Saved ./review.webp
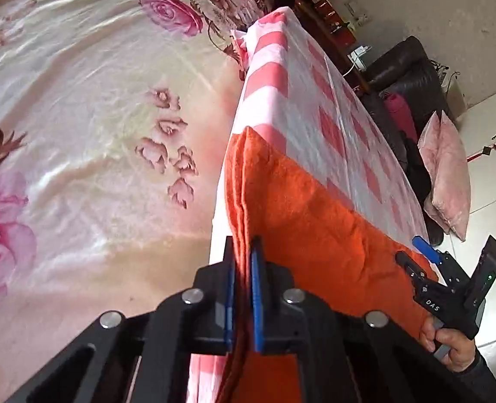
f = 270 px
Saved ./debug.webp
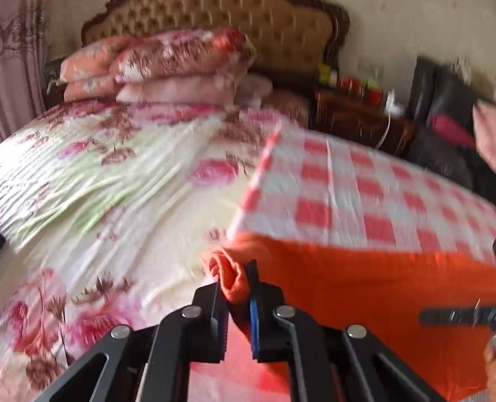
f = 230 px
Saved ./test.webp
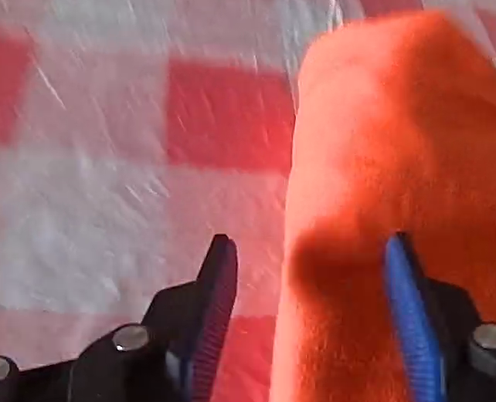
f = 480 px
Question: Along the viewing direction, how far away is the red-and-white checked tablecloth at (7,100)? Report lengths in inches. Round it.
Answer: 7 inches.

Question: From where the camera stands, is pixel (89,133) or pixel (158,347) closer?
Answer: Pixel (158,347) is nearer.

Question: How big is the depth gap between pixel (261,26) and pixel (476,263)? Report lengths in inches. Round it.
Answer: by 3 inches

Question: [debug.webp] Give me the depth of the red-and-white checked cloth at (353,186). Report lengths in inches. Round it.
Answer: Close to 16 inches.

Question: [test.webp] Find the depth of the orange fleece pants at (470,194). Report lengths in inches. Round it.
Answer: 7 inches from the camera.

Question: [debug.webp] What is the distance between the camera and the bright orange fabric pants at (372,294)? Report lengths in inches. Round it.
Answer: I'd estimate 8 inches.

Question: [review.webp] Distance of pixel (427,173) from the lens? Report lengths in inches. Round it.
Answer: 40 inches.

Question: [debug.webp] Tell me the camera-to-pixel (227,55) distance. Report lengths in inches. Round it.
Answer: Looks like 33 inches.

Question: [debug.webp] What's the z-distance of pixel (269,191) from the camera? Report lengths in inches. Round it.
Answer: That's 14 inches.

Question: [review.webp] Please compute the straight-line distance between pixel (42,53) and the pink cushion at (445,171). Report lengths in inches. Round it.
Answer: It comes to 57 inches.

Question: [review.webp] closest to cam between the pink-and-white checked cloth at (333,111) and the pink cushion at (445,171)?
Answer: Going with the pink-and-white checked cloth.

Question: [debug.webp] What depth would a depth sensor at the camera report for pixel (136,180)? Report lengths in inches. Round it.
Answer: Depth: 22 inches.

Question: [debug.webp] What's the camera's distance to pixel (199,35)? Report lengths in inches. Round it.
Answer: The depth is 32 inches.

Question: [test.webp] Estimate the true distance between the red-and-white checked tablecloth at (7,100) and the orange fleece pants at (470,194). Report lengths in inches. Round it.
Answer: Roughly 7 inches in a straight line.

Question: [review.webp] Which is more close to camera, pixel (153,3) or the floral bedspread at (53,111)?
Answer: The closer one is the floral bedspread at (53,111).

